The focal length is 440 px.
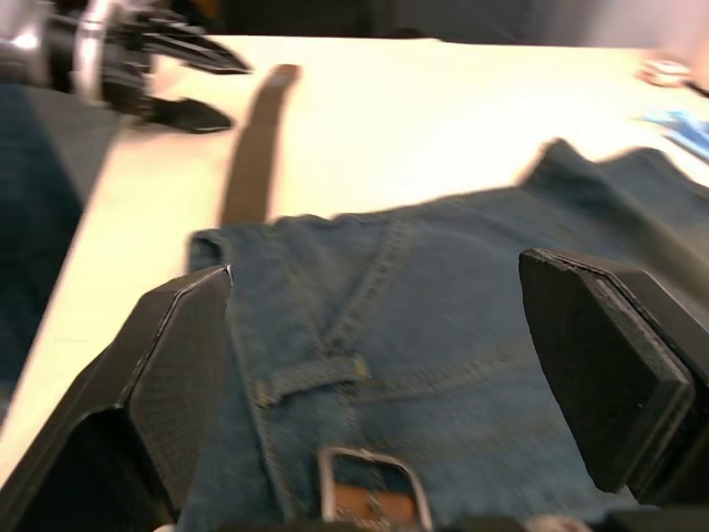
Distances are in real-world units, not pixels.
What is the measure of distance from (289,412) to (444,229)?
18.2 centimetres

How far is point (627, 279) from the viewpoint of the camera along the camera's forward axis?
0.242 feet

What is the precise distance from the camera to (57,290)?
0.268m

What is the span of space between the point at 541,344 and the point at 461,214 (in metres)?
0.260

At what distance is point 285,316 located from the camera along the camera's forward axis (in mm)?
252

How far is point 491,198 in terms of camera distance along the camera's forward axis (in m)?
0.360

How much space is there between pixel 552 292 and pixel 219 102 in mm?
425

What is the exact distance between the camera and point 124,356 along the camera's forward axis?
0.209 ft

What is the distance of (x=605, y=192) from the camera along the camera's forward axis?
13.22 inches

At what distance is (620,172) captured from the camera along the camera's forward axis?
0.413m

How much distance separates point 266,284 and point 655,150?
0.412 m

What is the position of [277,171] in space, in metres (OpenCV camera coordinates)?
(-0.064, -0.074, 0.370)

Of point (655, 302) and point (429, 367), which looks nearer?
point (655, 302)

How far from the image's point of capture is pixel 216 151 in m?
0.380

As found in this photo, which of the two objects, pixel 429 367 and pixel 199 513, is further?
pixel 429 367

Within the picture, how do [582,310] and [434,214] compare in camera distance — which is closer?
[582,310]

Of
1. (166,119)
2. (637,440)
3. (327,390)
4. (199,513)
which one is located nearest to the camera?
(637,440)

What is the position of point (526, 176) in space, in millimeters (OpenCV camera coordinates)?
(154, -73, 384)

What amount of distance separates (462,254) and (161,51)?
0.280 meters

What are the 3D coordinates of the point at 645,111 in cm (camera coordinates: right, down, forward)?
(37.1, -18.6, 54.5)

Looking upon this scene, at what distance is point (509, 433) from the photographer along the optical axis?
213 mm

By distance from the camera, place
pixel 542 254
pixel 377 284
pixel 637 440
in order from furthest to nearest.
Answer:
pixel 377 284
pixel 542 254
pixel 637 440

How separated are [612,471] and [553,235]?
29.6 cm
